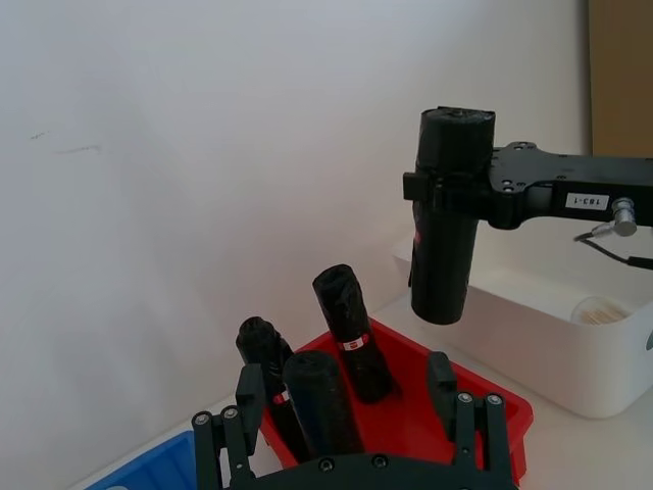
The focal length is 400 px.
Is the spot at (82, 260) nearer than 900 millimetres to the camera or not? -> Yes.
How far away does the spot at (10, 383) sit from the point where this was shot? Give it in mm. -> 416 millimetres.
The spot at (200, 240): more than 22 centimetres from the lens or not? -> Yes.
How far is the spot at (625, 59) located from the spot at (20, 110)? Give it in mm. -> 904 millimetres.
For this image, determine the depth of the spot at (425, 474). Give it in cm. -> 11.5 centimetres.
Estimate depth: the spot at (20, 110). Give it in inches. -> 15.2 inches.
